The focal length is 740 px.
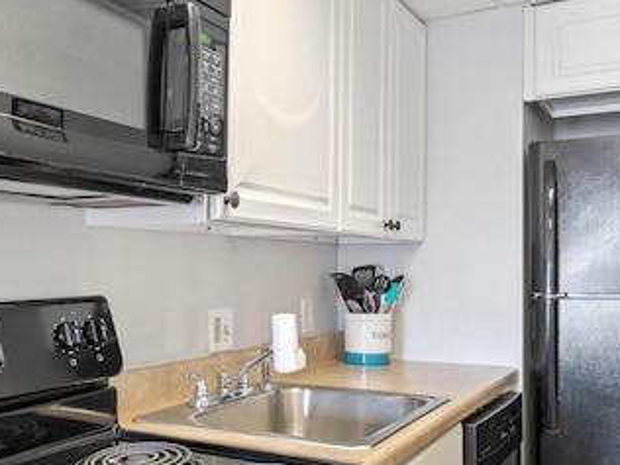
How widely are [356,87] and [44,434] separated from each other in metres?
1.31

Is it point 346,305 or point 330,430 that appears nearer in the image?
point 330,430

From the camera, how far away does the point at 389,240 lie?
2527 millimetres

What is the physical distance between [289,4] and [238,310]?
0.85 meters

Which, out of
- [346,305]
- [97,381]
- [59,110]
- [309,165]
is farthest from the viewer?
[346,305]

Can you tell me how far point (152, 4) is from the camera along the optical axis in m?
1.21

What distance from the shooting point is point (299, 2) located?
1818 millimetres

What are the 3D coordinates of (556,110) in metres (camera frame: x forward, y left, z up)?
(2.95, -0.92, 0.45)

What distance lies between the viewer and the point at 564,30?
261cm

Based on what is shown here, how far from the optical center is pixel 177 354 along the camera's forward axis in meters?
1.84

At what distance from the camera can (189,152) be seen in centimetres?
127

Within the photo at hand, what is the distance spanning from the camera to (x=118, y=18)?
114 centimetres

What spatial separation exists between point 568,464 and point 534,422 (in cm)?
18

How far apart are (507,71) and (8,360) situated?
2.02 m

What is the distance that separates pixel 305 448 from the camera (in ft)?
4.54

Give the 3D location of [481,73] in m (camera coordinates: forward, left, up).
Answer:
(2.71, -0.59, 0.55)

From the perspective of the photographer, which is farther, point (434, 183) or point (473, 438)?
point (434, 183)

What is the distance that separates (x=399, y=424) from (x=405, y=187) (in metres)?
1.11

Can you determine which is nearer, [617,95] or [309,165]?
[309,165]

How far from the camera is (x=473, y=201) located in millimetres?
2685

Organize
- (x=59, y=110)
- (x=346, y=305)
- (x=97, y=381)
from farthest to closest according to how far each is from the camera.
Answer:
(x=346, y=305) → (x=97, y=381) → (x=59, y=110)

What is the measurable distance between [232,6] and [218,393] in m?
0.95

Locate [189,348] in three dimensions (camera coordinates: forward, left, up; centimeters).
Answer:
(188, 31, -30)
